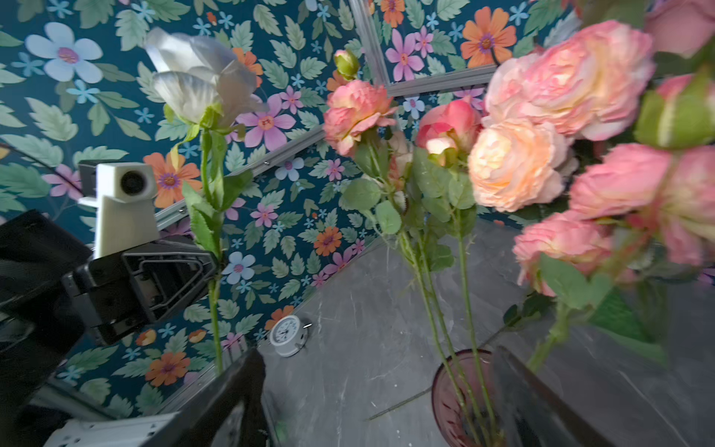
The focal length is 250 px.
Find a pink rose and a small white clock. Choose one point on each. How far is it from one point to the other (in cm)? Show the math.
Pink rose: pixel (358, 103), depth ≈ 23.0 cm
Small white clock: pixel (289, 334), depth ≈ 63.6 cm
Offset in the image plane ≈ 42.1 cm
Depth offset = 63.6 - 23.0 = 40.6 cm
Straight-line distance = √(offset in the image plane² + depth offset²) = √(42.1² + 40.6²) = 58.5 cm
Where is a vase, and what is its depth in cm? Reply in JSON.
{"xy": [450, 419], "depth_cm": 26.4}
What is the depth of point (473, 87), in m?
0.594
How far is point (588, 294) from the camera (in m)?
0.147
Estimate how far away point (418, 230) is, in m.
0.286
